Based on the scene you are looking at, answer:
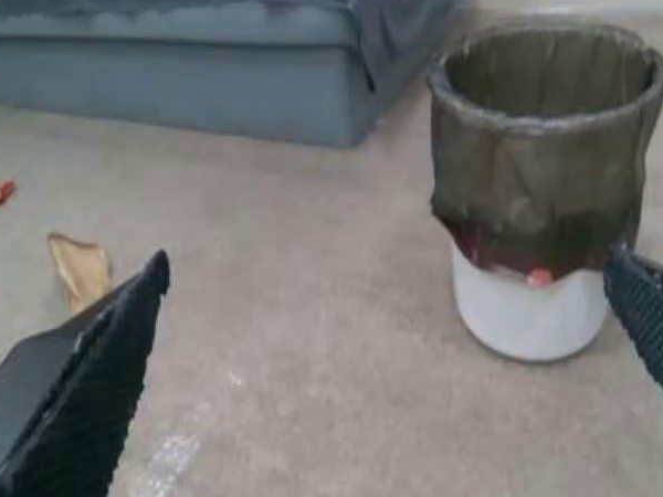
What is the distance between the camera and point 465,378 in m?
0.641

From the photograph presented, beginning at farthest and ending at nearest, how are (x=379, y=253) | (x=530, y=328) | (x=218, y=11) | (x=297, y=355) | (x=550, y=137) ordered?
(x=218, y=11)
(x=379, y=253)
(x=297, y=355)
(x=530, y=328)
(x=550, y=137)

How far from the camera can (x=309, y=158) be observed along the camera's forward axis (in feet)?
3.760

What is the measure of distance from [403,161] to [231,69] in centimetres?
46.7

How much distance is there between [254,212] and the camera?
1005 mm

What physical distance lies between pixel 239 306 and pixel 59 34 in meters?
1.013

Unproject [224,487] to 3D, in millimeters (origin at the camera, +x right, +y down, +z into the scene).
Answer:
(-117, 198, 591)

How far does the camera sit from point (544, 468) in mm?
539

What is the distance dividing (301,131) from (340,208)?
0.948 ft

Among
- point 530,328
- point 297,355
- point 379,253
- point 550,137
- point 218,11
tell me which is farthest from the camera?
point 218,11

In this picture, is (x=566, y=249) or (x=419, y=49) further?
(x=419, y=49)

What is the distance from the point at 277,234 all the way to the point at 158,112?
67.2 cm

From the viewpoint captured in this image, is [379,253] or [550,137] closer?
[550,137]

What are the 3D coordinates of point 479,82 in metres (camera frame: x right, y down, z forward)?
(0.201, -0.170, 0.730)

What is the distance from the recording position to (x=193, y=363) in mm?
742

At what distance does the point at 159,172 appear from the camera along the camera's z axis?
47.72 inches

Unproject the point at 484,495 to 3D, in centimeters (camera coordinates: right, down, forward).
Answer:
(15.3, 18.5, 53.1)

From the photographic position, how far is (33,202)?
119.0 cm

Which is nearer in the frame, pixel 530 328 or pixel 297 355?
pixel 530 328

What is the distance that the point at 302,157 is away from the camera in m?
1.163

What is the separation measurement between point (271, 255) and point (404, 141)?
37.8cm

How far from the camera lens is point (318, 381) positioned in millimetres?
678

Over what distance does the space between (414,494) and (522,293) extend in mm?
197
